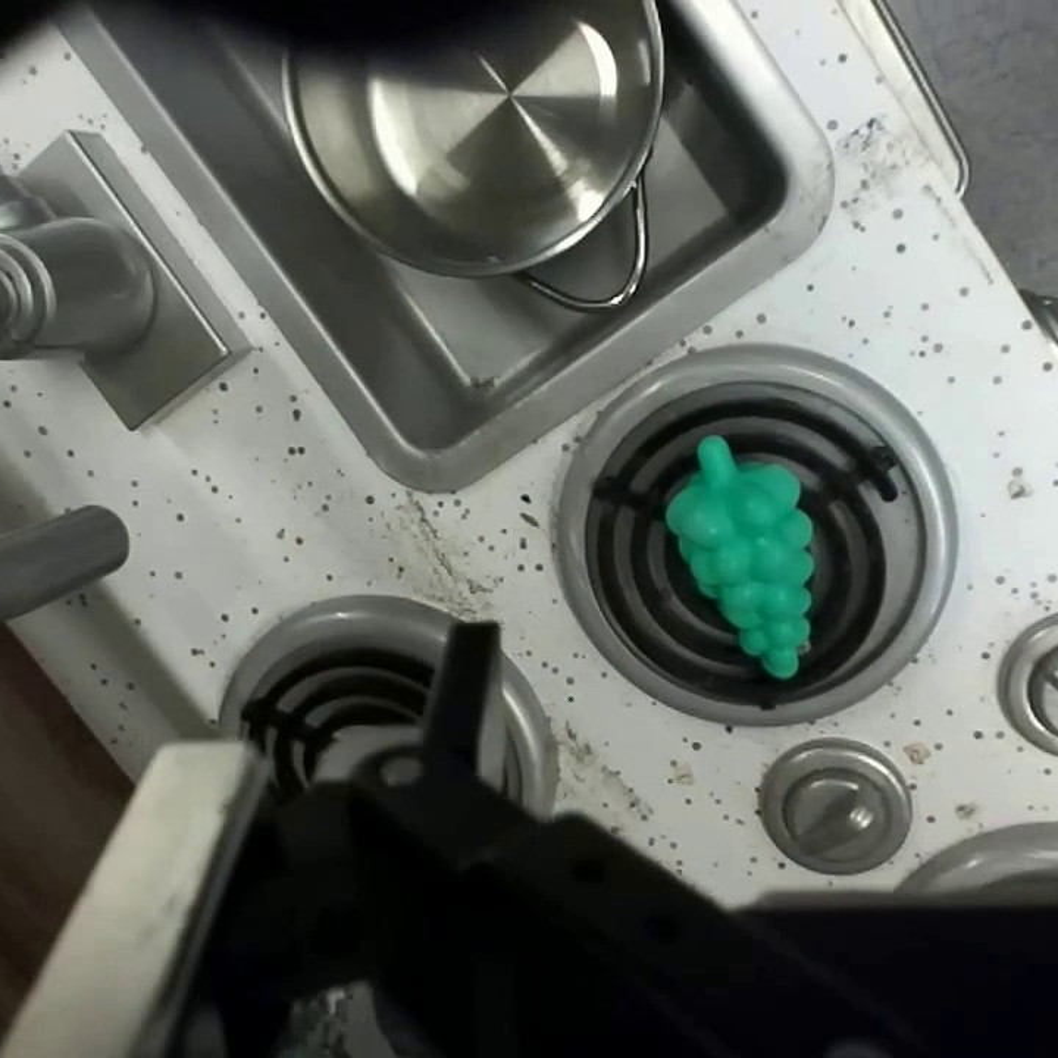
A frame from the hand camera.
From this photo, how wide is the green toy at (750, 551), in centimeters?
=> Around 4.0cm across.
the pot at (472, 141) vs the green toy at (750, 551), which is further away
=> The pot sits farther back.
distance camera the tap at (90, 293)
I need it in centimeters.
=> Roughly 34.3cm.
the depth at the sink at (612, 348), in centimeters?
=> Around 37.3cm.
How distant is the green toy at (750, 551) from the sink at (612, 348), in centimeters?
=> ~9.2cm
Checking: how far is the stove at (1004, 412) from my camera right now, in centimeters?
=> Looks like 35.7cm.
